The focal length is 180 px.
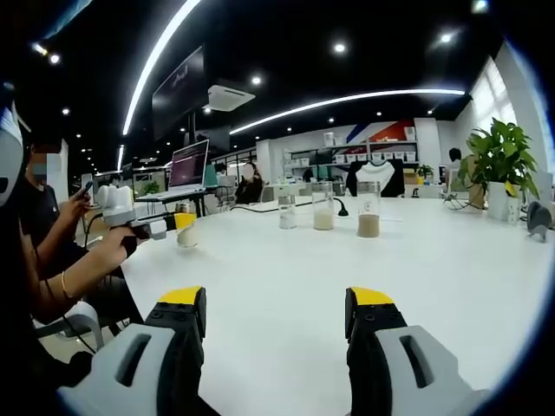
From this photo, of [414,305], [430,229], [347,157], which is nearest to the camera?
[414,305]

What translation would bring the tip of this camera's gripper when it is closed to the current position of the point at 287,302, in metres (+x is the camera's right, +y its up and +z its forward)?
(0.002, -0.051, 0.059)

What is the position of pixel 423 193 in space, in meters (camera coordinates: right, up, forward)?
(2.134, 0.208, 1.999)

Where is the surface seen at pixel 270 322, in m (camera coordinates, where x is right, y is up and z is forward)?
(-0.004, -0.112, 0.154)

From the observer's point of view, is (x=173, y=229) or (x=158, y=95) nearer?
(x=173, y=229)

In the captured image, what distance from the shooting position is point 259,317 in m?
0.163

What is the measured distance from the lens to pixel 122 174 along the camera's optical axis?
3.175 m

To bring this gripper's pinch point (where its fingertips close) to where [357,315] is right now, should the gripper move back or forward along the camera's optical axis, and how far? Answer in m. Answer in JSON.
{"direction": "back", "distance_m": 0.055}

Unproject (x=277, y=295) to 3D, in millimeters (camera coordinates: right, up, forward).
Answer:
(3, -105, 202)

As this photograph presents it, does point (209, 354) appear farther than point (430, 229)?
No

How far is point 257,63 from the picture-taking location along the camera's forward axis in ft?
7.649

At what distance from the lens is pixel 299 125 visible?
17.614 ft

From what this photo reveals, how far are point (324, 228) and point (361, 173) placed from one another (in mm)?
972

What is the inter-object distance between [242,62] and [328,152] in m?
2.549

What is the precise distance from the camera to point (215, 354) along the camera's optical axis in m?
0.110

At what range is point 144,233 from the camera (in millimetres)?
262

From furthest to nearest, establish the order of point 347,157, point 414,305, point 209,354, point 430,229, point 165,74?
point 347,157 > point 165,74 > point 430,229 > point 414,305 > point 209,354

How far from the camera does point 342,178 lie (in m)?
5.070

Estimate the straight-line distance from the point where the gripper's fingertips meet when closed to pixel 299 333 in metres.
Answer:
0.060

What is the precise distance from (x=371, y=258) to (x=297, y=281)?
13.5 centimetres

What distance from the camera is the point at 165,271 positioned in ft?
0.860

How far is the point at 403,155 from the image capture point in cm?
371.9

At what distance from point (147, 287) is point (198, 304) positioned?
0.654ft

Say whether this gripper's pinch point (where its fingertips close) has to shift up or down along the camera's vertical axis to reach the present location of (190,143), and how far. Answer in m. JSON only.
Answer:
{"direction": "up", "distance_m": 0.422}

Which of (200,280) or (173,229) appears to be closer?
(200,280)

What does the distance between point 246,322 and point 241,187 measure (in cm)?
250.1

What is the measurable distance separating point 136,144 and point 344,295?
6.541 metres
